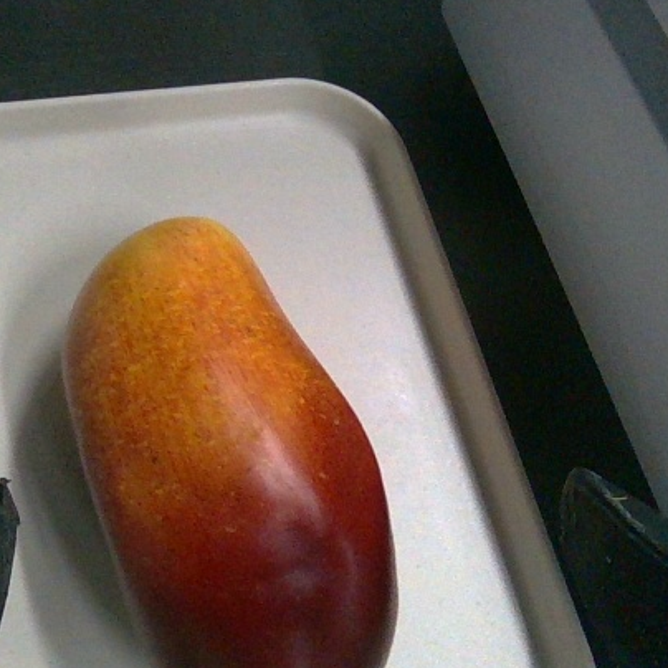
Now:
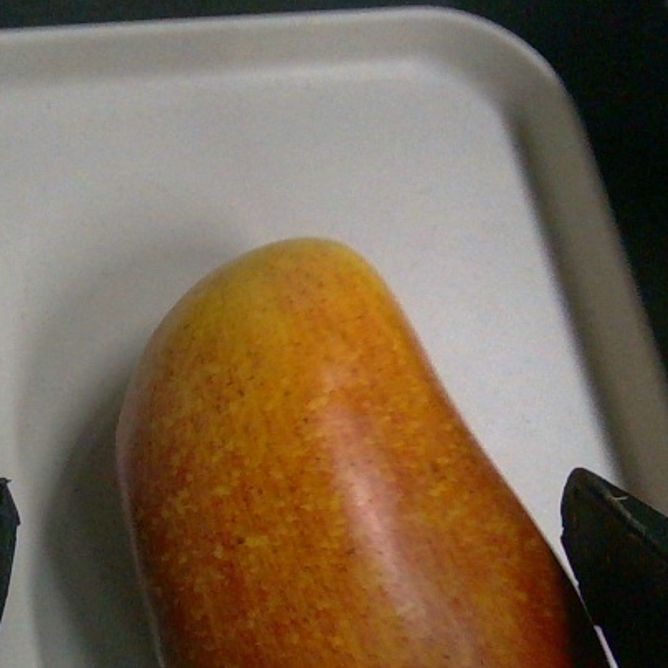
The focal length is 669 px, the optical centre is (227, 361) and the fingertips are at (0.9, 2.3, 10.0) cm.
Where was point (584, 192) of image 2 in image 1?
[409, 194]
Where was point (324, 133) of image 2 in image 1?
[223, 162]
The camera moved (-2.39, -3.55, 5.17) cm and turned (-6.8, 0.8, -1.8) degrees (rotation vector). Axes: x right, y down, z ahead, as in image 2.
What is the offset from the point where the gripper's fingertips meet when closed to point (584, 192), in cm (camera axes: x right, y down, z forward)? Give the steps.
Same point in image 1: (409, 194)
Lens distortion: small
Without the rotation = (409, 194) rotated by (6.8, -0.8, 1.8) degrees = (412, 113)
Parallax in x = 412 - 584 = -172 px
Pixels from centre = 412 - 227 = 185 px
Depth = (focal length * move right - pixels from centre * move ahead) / parallax = (669 * (-2.39) - 185 * 5.17) / (-172) = (-1598.91 - 956.45) / (-172) = -2555.36 / (-172) = 14.9 cm
Right of the camera = (x - centre x) * depth / focal length = (584 - 227) * 14.9 / 669 = 8.0 cm
Down from the camera = (y - centre y) * depth / focal length = (192 - 361) * 14.9 / 669 = -3.8 cm
From the fingertips = (right, down, depth) - fingertips = (8.0, -3.8, 14.9) - (0.9, 2.3, 10.0) = (7.1, -6.1, 4.9) cm
If I closed now, would that point be between the fingertips? no
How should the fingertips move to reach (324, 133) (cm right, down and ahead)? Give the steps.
Same point in image 1: (223, 162)
Lens distortion: small
Without the rotation = (223, 162) rotated by (6.8, -0.8, 1.8) degrees = (221, 72)
Parallax in x = 221 - 324 = -103 px
Pixels from centre = 221 - 227 = -6 px
Depth = (focal length * move right - pixels from centre * move ahead) / parallax = (669 * (-2.39) - (-6) * 5.17) / (-103) = (-1598.91 - (-31.02)) / (-103) = -1567.89 / (-103) = 15.2 cm
Right of the camera = (x - centre x) * depth / focal length = (324 - 227) * 15.2 / 669 = 2.2 cm
Down from the camera = (y - centre y) * depth / focal length = (133 - 361) * 15.2 / 669 = -5.2 cm
From the fingertips = (right, down, depth) - fingertips = (2.2, -5.2, 15.2) - (0.9, 2.3, 10.0) = (1.3, -7.5, 5.2) cm
If I closed now, would that point be between the fingertips? no
